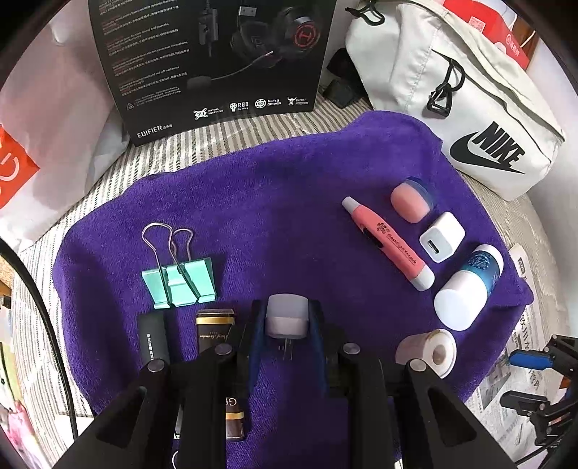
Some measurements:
Between pixel (255, 325) and pixel (425, 234), what's closest to the camera? Tell me briefly.
Pixel (255, 325) is the nearer one.
Are the camera and pixel (128, 182) separated by more than 29 centimeters? True or false?
false
Estimate the real-world distance between pixel (425, 234) and pixel (279, 140). Tell me briefly.
Estimated: 13.0 centimeters.
I need to know if pixel (348, 289) is closer than 6.5 centimeters to the camera. True or false?
false
I need to know if pixel (279, 140) is closer than 22 centimeters to the camera. True or false?
true
the depth at pixel (288, 249)? Tell me briefly.
14.5 centimeters or so.
